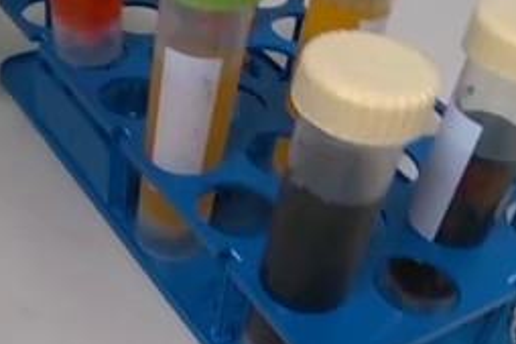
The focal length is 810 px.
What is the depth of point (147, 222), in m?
0.296
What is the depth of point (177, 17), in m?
0.235
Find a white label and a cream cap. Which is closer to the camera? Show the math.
White label: pixel (456, 137), depth ≈ 24.4 cm
Cream cap: pixel (366, 88), depth ≈ 18.8 cm
Comparison: 18.8 < 24.4
Closer to the camera: cream cap
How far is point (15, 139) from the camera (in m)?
0.353
